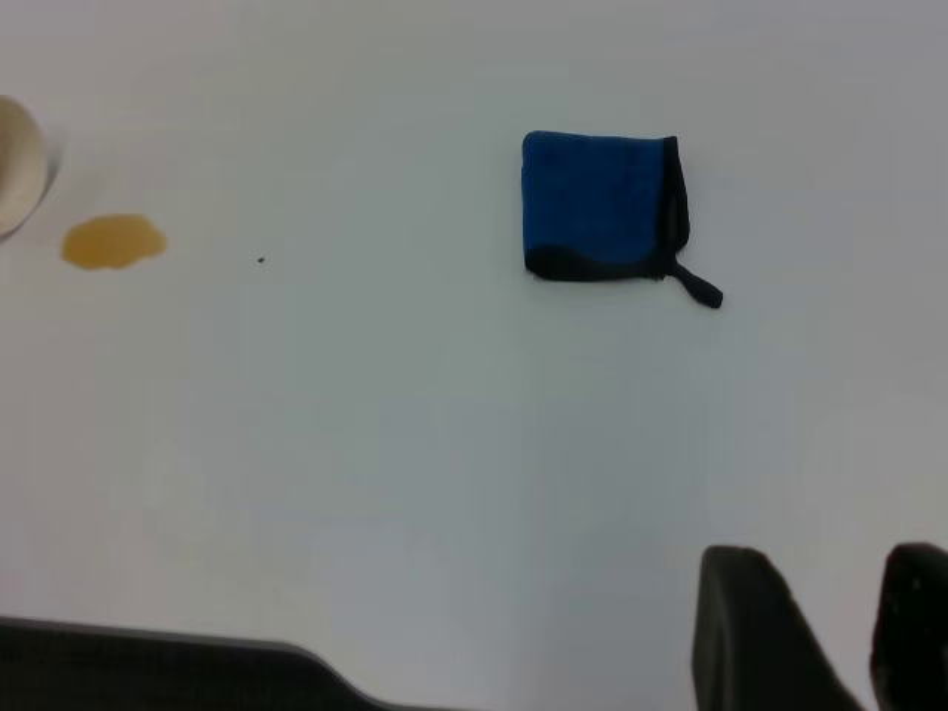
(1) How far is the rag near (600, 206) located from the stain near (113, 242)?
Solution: around 321 mm
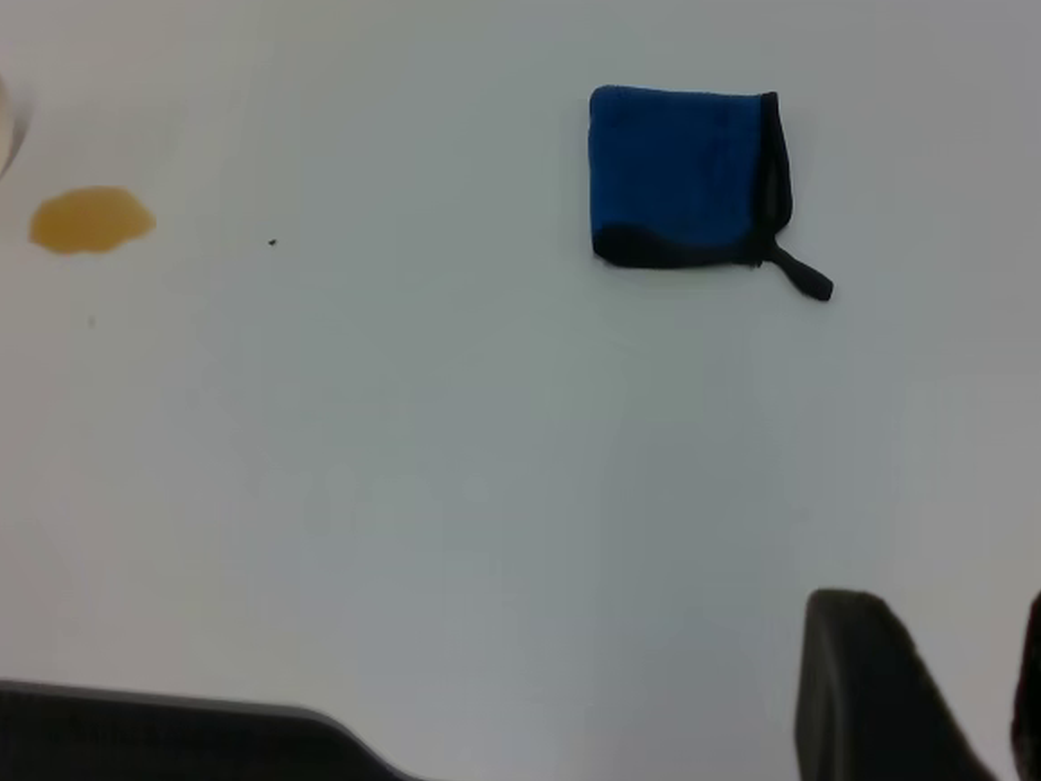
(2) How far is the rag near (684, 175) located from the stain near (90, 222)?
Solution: around 322 mm
